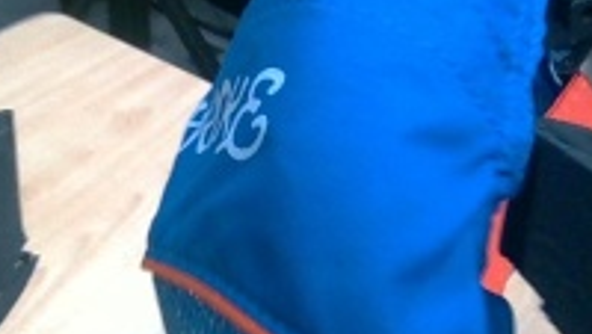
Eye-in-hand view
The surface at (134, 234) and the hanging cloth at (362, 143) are 36cm apart.
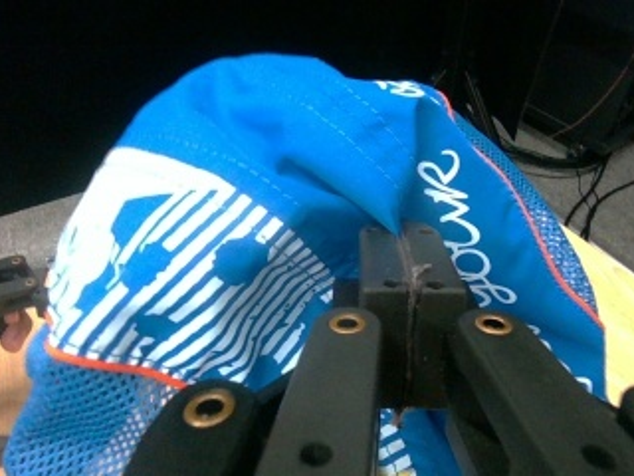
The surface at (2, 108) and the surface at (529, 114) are 154cm apart.
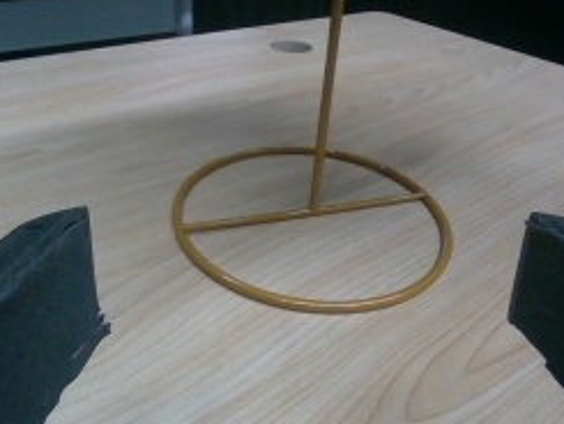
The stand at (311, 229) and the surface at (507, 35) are 136cm apart.
